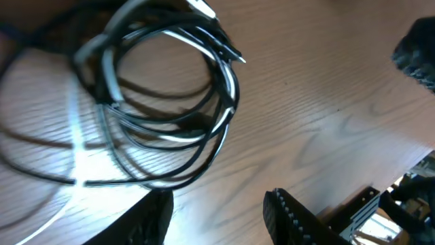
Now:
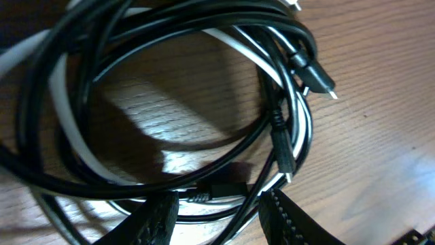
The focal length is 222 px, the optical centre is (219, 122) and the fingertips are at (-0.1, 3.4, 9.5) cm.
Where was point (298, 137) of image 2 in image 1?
[230, 86]
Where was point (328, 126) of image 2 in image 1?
[258, 91]
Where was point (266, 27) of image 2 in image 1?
[195, 27]
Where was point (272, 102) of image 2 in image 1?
[212, 70]
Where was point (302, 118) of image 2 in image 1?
[229, 75]
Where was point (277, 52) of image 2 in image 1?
[207, 40]
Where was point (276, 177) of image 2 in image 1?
[225, 113]
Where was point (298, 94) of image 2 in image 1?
[224, 62]
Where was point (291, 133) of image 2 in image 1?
[226, 85]
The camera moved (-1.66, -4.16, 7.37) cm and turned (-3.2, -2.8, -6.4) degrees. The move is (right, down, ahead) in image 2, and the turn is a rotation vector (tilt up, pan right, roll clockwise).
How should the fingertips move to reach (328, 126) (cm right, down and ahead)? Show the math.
Match in image 1: (258, 91)
Lens distortion: small
Corrected for the turn = (258, 91) rotated by (3.2, 2.8, 6.4) degrees = (274, 83)
Disparity in x = 274 - 328 = -54 px
Pixels from centre = 274 - 219 = 55 px
Depth = (focal length * move right - pixels from centre * move ahead) / disparity = (222 * (-1.66) - 55 * 7.37) / (-54) = (-368.52 - 405.35) / (-54) = -773.87 / (-54) = 14.3 cm
Right of the camera = (x - centre x) * depth / focal length = (328 - 219) * 14.3 / 222 = 7.0 cm
Down from the camera = (y - centre y) * depth / focal length = (126 - 122) * 14.3 / 222 = 0.3 cm
From the fingertips = (right, down, depth) - fingertips = (7.0, 0.3, 14.3) - (-0.1, 3.4, 9.5) = (7.1, -3.1, 4.8) cm
Between the fingers? no
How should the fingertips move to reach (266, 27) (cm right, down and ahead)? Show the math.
Match in image 1: (195, 27)
Lens distortion: small
Corrected for the turn = (195, 27) rotated by (3.2, 2.8, 6.4) degrees = (217, 11)
Disparity in x = 217 - 266 = -49 px
Pixels from centre = 217 - 219 = -2 px
Depth = (focal length * move right - pixels from centre * move ahead) / disparity = (222 * (-1.66) - (-2) * 7.37) / (-49) = (-368.52 - (-14.74)) / (-49) = -353.78 / (-49) = 7.2 cm
Right of the camera = (x - centre x) * depth / focal length = (266 - 219) * 7.2 / 222 = 1.5 cm
Down from the camera = (y - centre y) * depth / focal length = (27 - 122) * 7.2 / 222 = -3.1 cm
From the fingertips = (right, down, depth) - fingertips = (1.5, -3.1, 7.2) - (-0.1, 3.4, 9.5) = (1.6, -6.5, -2.3) cm
Between the fingers? no
